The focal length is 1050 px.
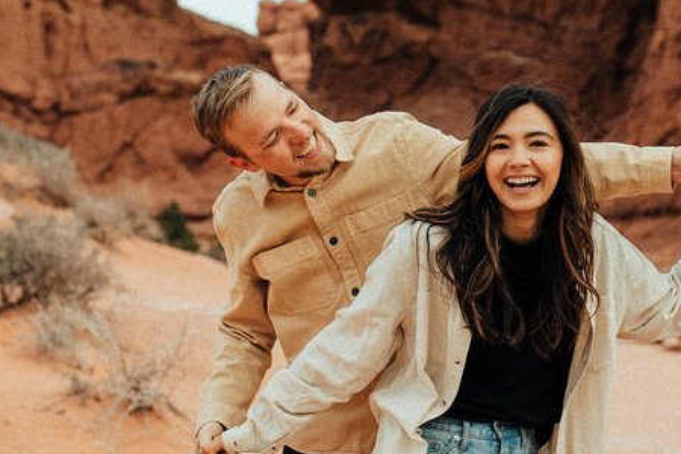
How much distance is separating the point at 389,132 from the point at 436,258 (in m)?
0.44

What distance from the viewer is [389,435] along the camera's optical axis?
1.89 m

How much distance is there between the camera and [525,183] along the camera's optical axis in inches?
75.7

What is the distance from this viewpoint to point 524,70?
25.7 meters

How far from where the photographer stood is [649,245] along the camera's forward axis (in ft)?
61.6

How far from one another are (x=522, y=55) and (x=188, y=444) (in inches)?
868

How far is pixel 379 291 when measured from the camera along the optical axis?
1919 millimetres

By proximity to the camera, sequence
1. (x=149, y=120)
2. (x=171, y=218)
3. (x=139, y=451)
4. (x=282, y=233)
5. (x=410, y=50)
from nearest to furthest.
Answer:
(x=282, y=233) < (x=139, y=451) < (x=171, y=218) < (x=149, y=120) < (x=410, y=50)

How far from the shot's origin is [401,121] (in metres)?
2.28

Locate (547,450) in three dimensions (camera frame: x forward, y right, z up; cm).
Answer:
(197, 39, -42)

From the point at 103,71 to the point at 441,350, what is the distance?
68.1 ft

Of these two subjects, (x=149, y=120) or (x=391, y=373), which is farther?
(x=149, y=120)

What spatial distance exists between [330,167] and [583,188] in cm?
55

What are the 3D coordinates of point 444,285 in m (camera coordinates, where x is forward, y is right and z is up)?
(1.91, 0.19, -0.11)

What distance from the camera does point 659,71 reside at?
19.5 metres

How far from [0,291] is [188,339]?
1.21m

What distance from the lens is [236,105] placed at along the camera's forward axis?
2174mm

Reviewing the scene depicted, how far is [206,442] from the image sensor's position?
2073mm

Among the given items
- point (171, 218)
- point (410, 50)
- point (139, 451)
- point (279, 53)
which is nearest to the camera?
point (139, 451)

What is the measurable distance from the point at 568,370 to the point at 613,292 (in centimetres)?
17

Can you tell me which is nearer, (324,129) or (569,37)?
(324,129)

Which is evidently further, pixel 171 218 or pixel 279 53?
pixel 279 53

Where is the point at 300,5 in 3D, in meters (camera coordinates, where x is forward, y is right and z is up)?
(43.98, -1.65, 9.33)
